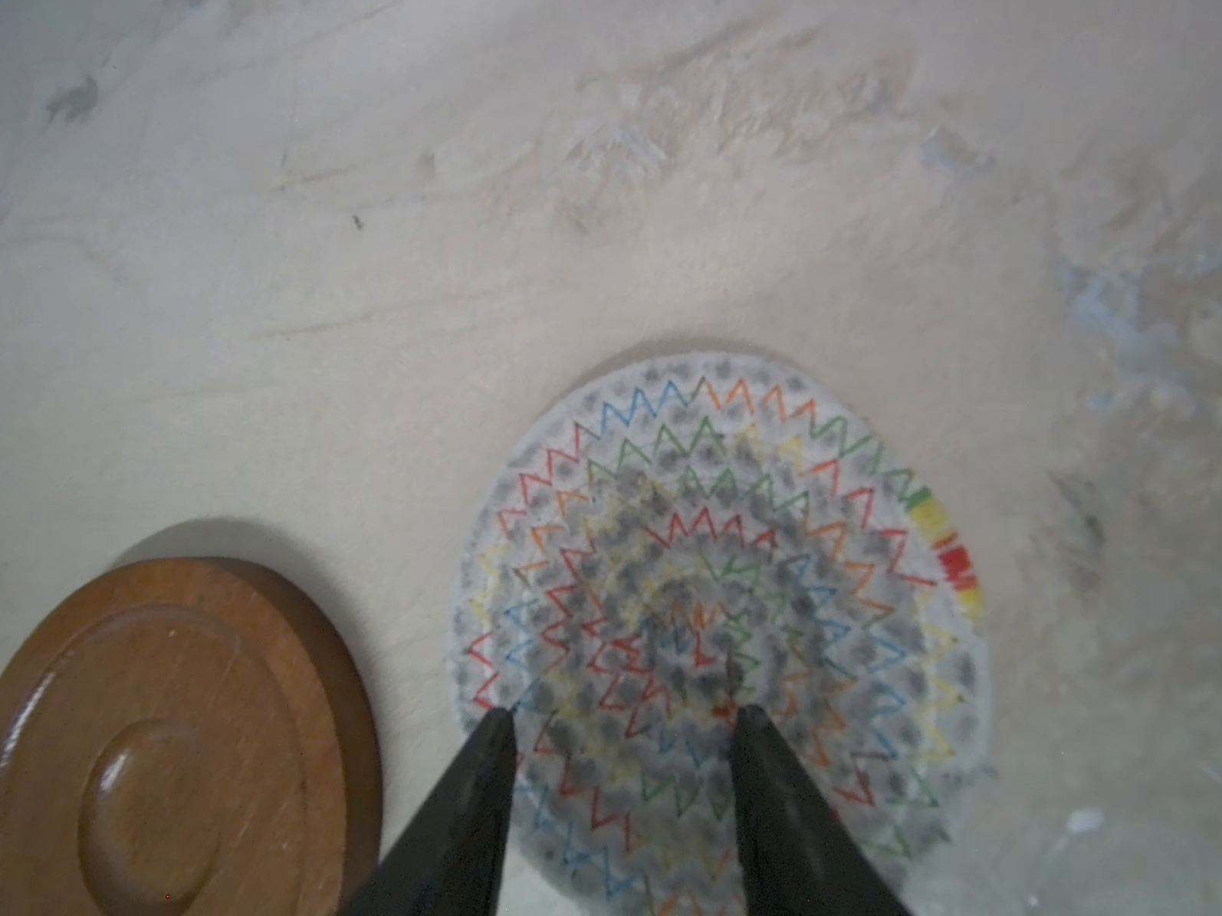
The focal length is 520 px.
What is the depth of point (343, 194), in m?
0.147
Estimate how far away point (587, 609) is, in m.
0.108
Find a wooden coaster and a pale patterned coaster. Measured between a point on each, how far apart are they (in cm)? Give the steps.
Wooden coaster: pixel (159, 744), depth: about 12.3 cm
Pale patterned coaster: pixel (717, 554), depth: about 10.5 cm
Gap in the image plane: about 13.7 cm
Depth gap = 12.3 - 10.5 = 1.8 cm
Straight-line distance = sqrt(gap in the image plane^2 + depth gap^2) = sqrt(13.7^2 + 1.8^2) = 13.8 cm
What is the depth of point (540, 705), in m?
0.107
